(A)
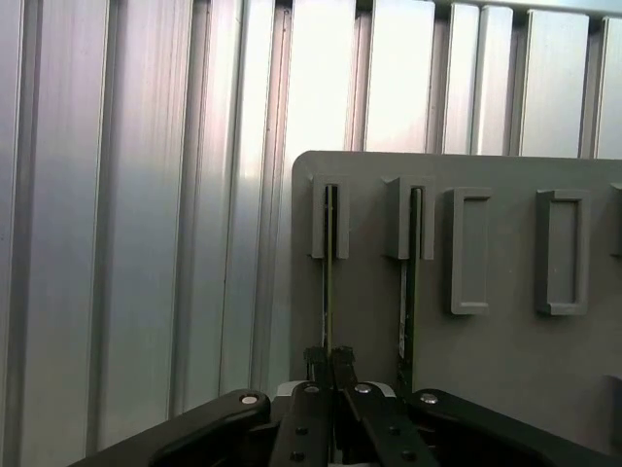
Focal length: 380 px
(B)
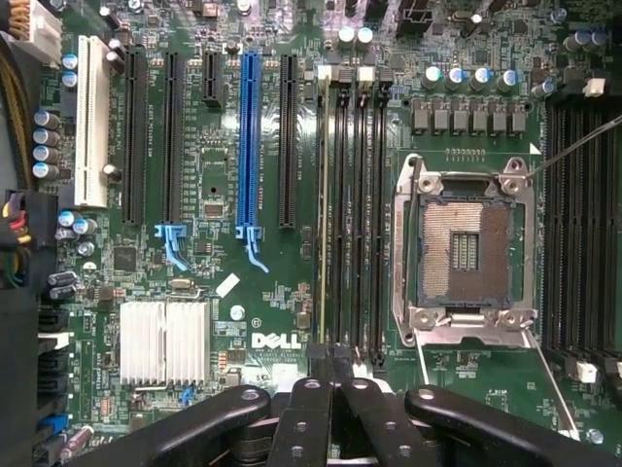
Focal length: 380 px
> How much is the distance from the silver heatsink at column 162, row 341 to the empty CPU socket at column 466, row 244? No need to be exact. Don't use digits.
Seventeen centimetres
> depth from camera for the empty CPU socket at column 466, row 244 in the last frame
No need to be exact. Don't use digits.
Twenty-one centimetres
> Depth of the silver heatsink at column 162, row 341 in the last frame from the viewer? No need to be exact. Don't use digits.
Twenty centimetres
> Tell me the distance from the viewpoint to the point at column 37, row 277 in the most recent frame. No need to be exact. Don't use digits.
Nineteen centimetres
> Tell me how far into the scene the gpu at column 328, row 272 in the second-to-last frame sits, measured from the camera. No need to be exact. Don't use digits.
Seventeen centimetres
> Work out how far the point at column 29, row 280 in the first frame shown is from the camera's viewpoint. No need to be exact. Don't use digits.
Eighteen centimetres
